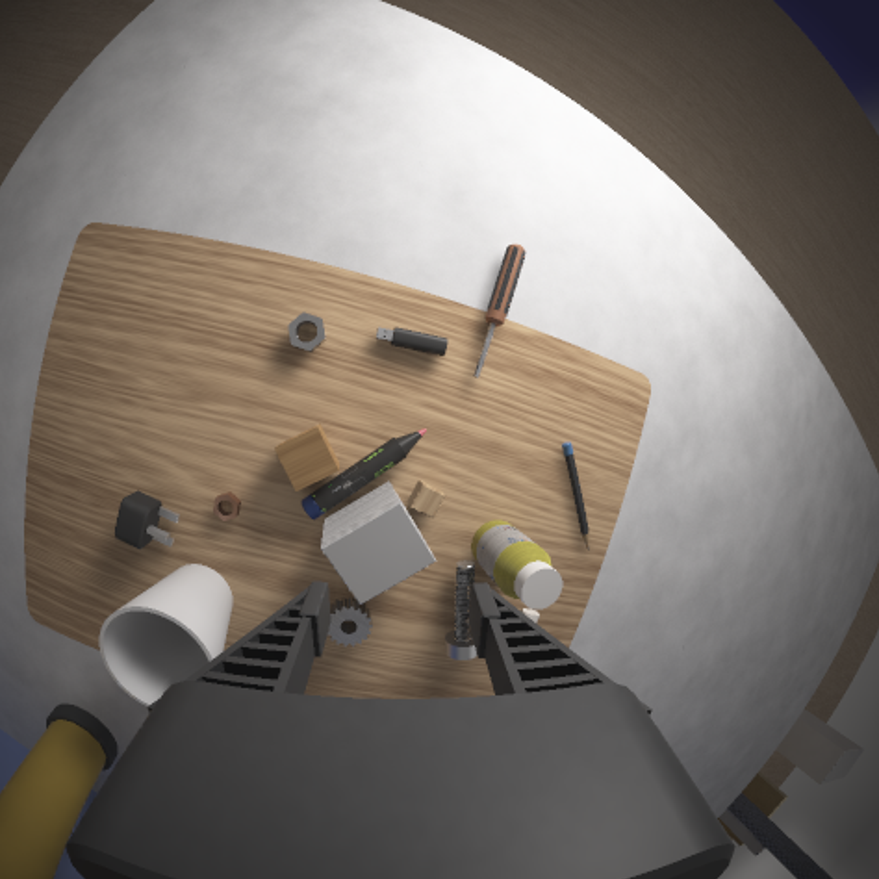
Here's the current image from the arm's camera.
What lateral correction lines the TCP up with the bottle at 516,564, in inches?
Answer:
3.1 inches right
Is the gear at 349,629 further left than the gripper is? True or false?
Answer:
true
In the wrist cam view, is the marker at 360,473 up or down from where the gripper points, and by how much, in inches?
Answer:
0.4 inches up
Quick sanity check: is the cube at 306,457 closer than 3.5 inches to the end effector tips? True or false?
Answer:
false
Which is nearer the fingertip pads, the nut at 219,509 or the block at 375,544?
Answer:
the block
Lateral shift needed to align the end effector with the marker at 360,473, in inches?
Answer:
1.1 inches left
